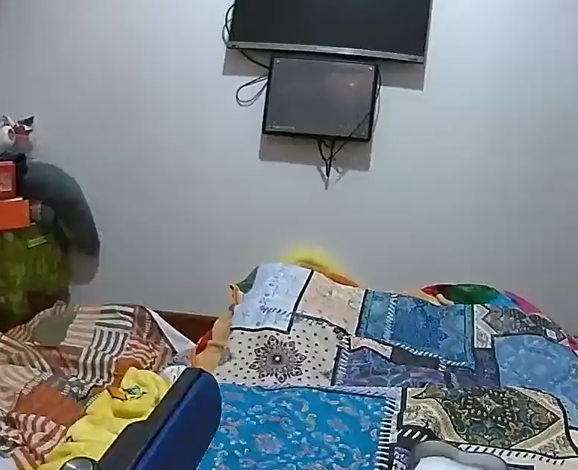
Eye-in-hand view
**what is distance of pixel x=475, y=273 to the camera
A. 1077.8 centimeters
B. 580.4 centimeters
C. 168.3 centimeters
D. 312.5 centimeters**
C

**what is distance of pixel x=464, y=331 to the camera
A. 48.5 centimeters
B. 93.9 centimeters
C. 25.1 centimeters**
B

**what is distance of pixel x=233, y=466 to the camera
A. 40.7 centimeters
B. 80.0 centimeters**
A

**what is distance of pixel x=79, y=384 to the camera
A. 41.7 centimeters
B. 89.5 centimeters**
B

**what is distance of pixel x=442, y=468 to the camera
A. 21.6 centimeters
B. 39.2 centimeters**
B

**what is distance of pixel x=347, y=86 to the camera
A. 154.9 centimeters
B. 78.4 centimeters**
A

